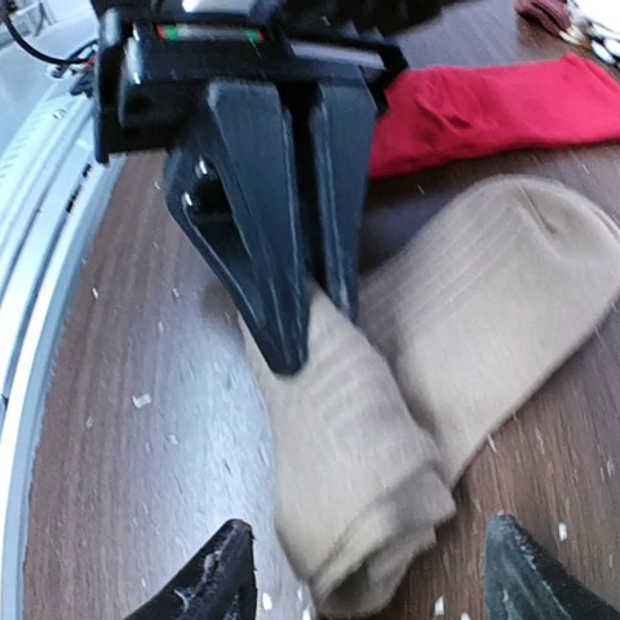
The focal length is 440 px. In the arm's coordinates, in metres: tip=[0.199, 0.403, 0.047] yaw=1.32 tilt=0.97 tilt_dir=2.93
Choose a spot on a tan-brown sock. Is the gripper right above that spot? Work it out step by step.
Tan-brown sock: at (509, 278)
Going straight down, the gripper lands at: (369, 543)
Offset right in the image: about 0.051 m
Offset up in the image: about 0.087 m
Image right, in the arm's axes = (cos(yaw), sin(yaw)) = (cos(1.32), sin(1.32)) = (0.248, 0.969)
Image up, in the arm's axes = (-sin(yaw), cos(yaw)) = (-0.969, 0.248)
Move = offset right * image right + offset up * image up = 0.051 * (0.248, 0.969) + 0.087 * (-0.969, 0.248) = (-0.072, 0.071) m
Goal = tip + move = (0.199, 0.403) + (-0.072, 0.071) = (0.127, 0.474) m
Distance to move = sqrt((-0.072)^2 + 0.071^2) = 0.101 m
Lined up (within 0.02 m)? 0.101 >= 0.02, so no
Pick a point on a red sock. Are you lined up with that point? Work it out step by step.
Red sock: at (450, 115)
Going straight down, the gripper lands at: (369, 543)
Offset right in the image: about 0.041 m
Offset up in the image: about 0.177 m
Image right, in the arm's axes = (cos(yaw), sin(yaw)) = (cos(1.32), sin(1.32)) = (0.248, 0.969)
Image up, in the arm's axes = (-sin(yaw), cos(yaw)) = (-0.969, 0.248)
Move = offset right * image right + offset up * image up = 0.041 * (0.248, 0.969) + 0.177 * (-0.969, 0.248) = (-0.161, 0.084) m
Goal = tip + move = (0.199, 0.403) + (-0.161, 0.084) = (0.038, 0.487) m
Distance to move = sqrt((-0.161)^2 + 0.084^2) = 0.182 m
Lined up (within 0.02 m)? 0.182 >= 0.02, so no
